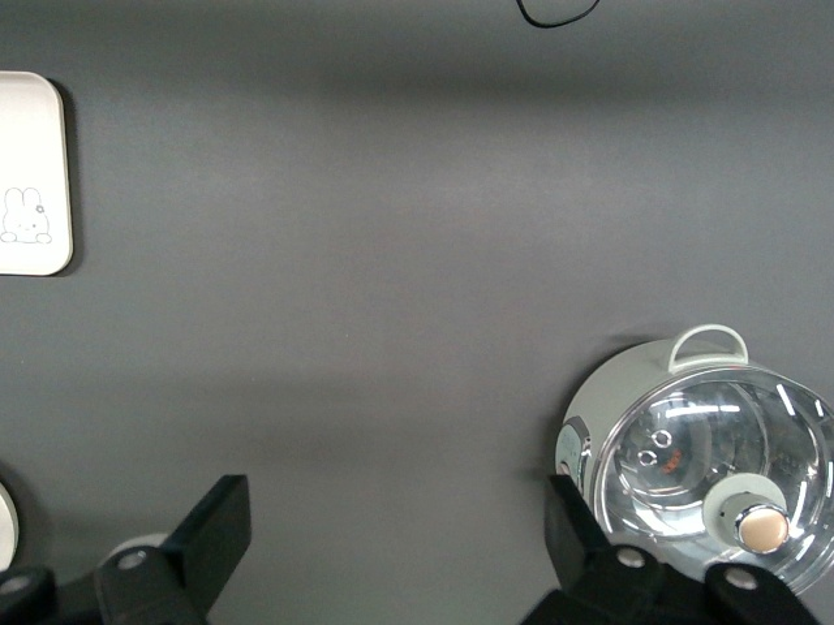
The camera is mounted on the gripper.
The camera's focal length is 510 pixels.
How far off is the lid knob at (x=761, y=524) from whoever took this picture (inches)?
About 16.0 inches.
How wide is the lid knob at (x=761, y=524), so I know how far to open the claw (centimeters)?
Around 4.0 centimeters, I'd say.
